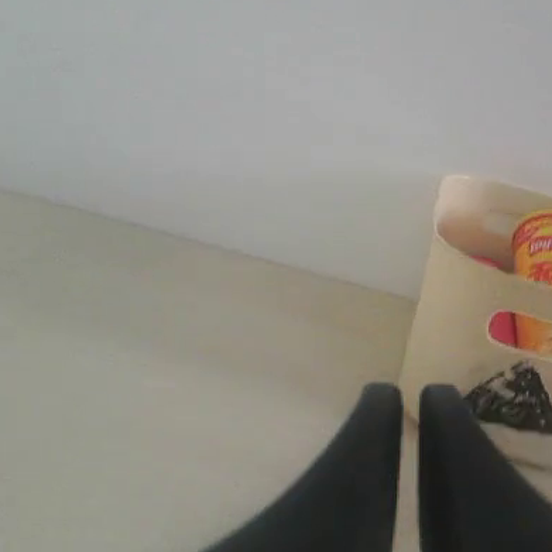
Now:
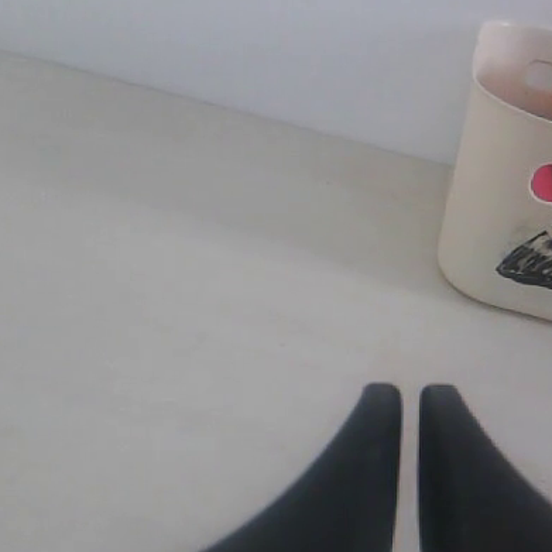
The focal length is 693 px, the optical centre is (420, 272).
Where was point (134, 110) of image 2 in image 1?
[109, 247]
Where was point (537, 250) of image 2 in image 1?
[495, 390]
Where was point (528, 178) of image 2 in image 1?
[486, 322]
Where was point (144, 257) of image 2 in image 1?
[108, 396]
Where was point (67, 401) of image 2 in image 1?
[18, 550]
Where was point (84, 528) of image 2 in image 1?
out of view
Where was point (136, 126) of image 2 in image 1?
[109, 262]
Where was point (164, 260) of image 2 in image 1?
[128, 398]
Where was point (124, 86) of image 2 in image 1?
[101, 223]
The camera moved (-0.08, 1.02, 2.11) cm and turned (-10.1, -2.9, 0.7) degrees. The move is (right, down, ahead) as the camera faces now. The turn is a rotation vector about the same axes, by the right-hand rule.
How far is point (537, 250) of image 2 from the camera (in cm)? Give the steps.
Match in image 1: (495, 390)
Lens distortion: small
Without the rotation = (495, 390) rotated by (10.1, 2.9, -0.7) degrees = (530, 266)
Shift in y = 266 - 250 = 16 px
Pixels from centre = 266 - 272 = -6 px
Depth = (focal length * move down - pixels from centre * move ahead) / shift = (693 * 1.02 - (-6) * 2.11) / 16 = (706.86 - (-12.66)) / 16 = 719.52 / 16 = 45.0 cm
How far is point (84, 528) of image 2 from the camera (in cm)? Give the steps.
Match in image 1: out of view, so can't triangulate
Estimated depth: about 29.1 cm
